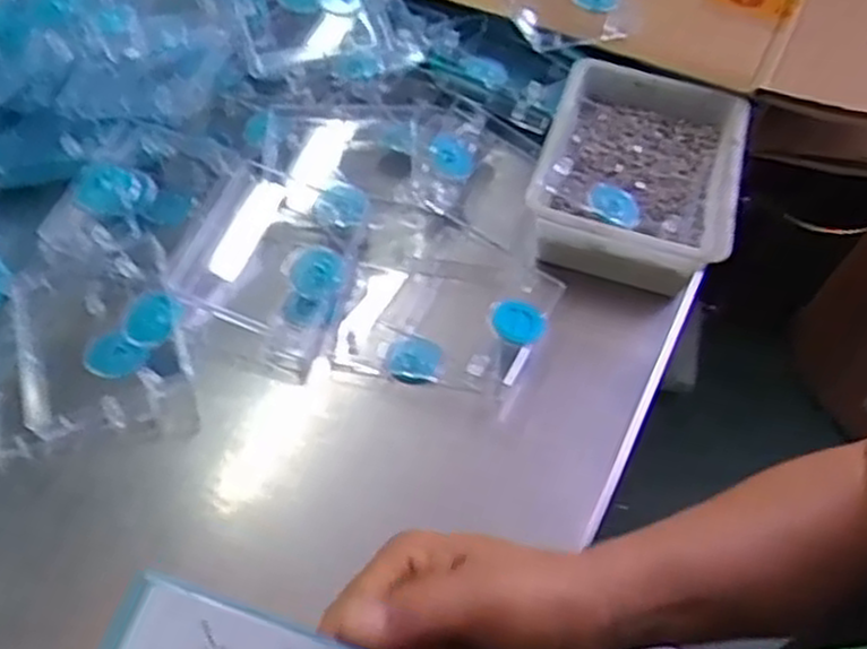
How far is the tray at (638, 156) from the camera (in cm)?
57.5
